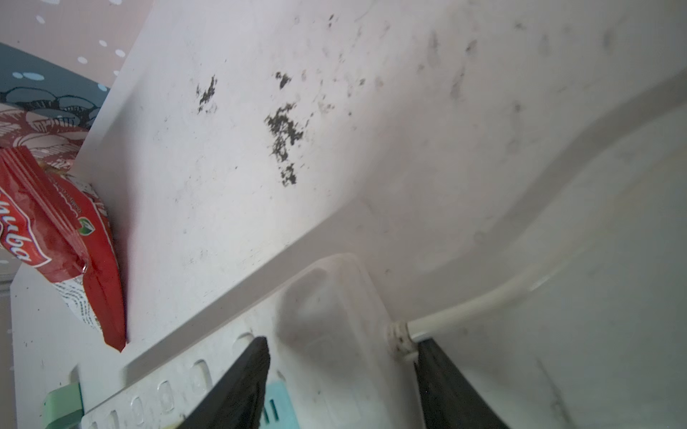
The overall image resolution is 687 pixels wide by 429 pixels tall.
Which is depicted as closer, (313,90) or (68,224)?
(313,90)

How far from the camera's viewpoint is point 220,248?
0.173 m

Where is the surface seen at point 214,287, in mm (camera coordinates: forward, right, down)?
(174, -92, 52)

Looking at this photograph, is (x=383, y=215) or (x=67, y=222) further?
(x=67, y=222)

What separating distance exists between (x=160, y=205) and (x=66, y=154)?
32.7cm

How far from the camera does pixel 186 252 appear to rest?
0.634 ft

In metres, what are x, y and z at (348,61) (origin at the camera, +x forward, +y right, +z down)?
(0.125, 0.003, -0.072)

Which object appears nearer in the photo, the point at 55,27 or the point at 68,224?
the point at 68,224

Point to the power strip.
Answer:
(326, 297)

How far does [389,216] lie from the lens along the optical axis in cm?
11.1

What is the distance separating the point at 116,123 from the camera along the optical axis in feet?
0.902

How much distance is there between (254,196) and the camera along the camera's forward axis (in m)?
0.157

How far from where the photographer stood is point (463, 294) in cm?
9.5

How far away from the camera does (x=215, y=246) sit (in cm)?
17.5

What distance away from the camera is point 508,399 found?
87 mm

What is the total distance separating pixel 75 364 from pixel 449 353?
0.472m

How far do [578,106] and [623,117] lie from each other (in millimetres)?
12

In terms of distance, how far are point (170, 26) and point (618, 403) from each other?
35.3 cm
